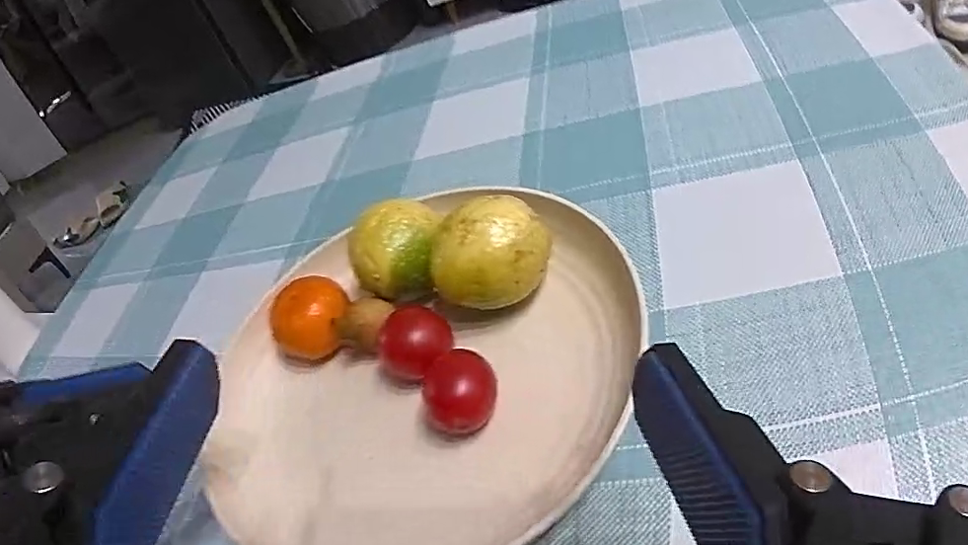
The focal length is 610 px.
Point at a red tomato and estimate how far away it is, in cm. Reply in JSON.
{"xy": [460, 383], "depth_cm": 20.8}
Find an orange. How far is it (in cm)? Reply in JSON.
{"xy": [307, 312], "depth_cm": 27.0}
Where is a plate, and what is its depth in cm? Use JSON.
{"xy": [329, 477], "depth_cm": 22.9}
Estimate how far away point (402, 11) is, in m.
1.877
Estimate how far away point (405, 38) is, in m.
1.892
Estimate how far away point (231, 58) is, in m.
1.991
